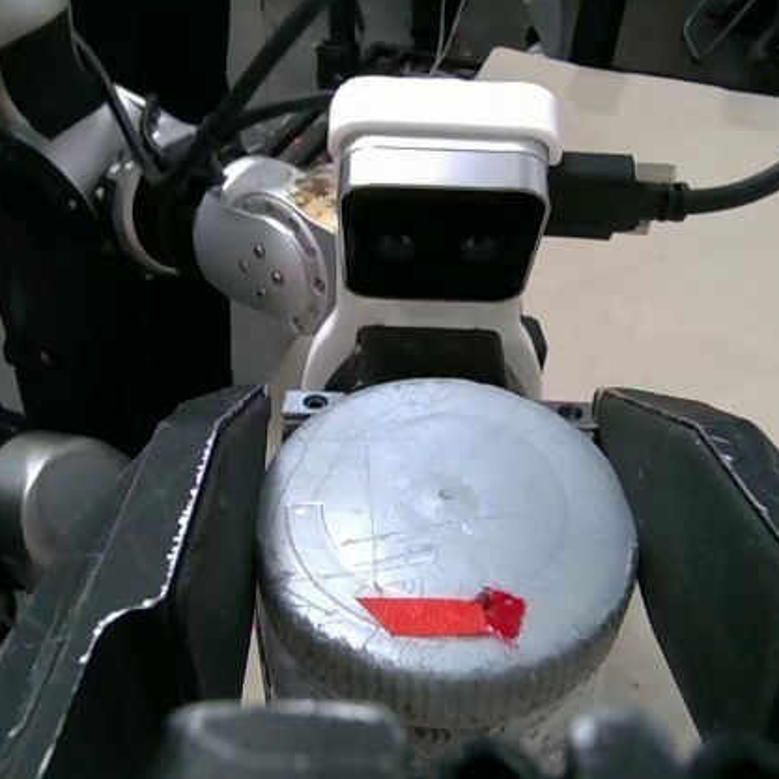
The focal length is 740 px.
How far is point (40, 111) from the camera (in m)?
0.313
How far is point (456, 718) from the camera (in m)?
0.071
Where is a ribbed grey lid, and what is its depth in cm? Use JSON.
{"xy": [424, 488], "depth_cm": 8.6}
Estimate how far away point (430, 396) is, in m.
0.101
